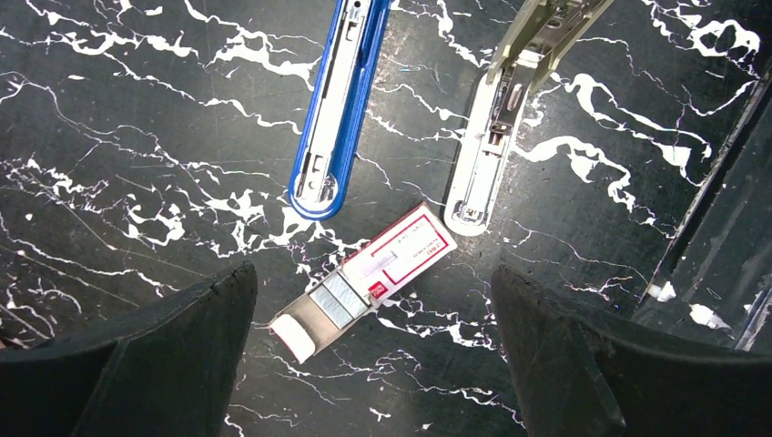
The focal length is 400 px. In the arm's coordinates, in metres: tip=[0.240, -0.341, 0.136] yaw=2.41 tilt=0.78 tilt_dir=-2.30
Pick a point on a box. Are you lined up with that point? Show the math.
Box: pixel (370, 275)
Spot straight below the gripper: (376, 235)
Error right in the image ≈ -0.003 m
Error up in the image ≈ -0.025 m
Image right, in the arm's axes = (cos(yaw), sin(yaw)) = (cos(2.41), sin(2.41)) = (-0.744, 0.668)
Image up, in the arm's axes = (-sin(yaw), cos(yaw)) = (-0.668, -0.744)
Move = error right * image right + error up * image up = -0.003 * (-0.744, 0.668) + (-0.025) * (-0.668, -0.744) = (0.019, 0.017) m
Target = tip + move = (0.240, -0.341) + (0.019, 0.017) = (0.259, -0.324) m
Length of the move = sqrt(0.019^2 + 0.017^2) = 0.025 m
Lined up (within 0.02 m)? 0.025 >= 0.02, so no
